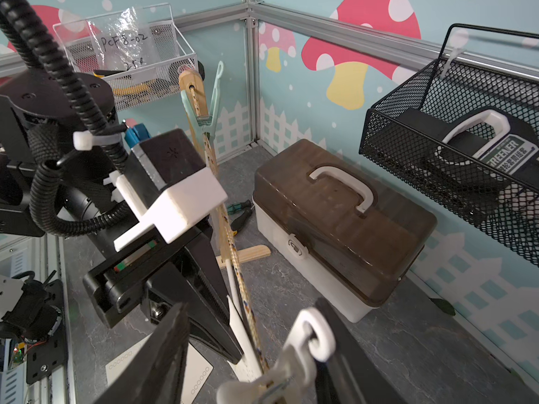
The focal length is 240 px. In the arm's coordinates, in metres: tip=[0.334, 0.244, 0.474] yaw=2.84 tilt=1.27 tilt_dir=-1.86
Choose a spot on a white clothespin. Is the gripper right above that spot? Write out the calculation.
White clothespin: at (301, 350)
Going straight down, the gripper lands: below the image
Error right in the image ≈ 0.017 m
Error up in the image ≈ -0.014 m (measured parallel to the ground, though from here the point appears above the landing spot)
Image right, in the arm's axes = (cos(yaw), sin(yaw)) = (cos(2.84), sin(2.84)) = (-0.955, 0.297)
Image up, in the arm's axes = (-sin(yaw), cos(yaw)) = (-0.297, -0.955)
Move = error right × image right + error up × image up = 0.017 × (-0.955, 0.297) + (-0.014) × (-0.297, -0.955) = (-0.012, 0.018) m
Target = tip + move = (0.334, 0.244) + (-0.012, 0.018) = (0.322, 0.262) m
Length of the move = √((-0.012)² + 0.018²) = 0.022 m
Lined up (within 0.02 m)? 0.022 ≥ 0.02, so no
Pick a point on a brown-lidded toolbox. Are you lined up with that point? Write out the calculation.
Brown-lidded toolbox: at (334, 216)
Going straight down, the gripper lands: below the image
Error right in the image ≈ 0.149 m
Error up in the image ≈ 0.241 m
Image right, in the arm's axes = (cos(yaw), sin(yaw)) = (cos(2.84), sin(2.84)) = (-0.955, 0.297)
Image up, in the arm's axes = (-sin(yaw), cos(yaw)) = (-0.297, -0.955)
Move = error right × image right + error up × image up = 0.149 × (-0.955, 0.297) + 0.241 × (-0.297, -0.955) = (-0.214, -0.186) m
Target = tip + move = (0.334, 0.244) + (-0.214, -0.186) = (0.120, 0.058) m
Length of the move = √((-0.214)² + (-0.186)²) = 0.284 m
Lined up (within 0.02 m)? 0.284 ≥ 0.02, so no
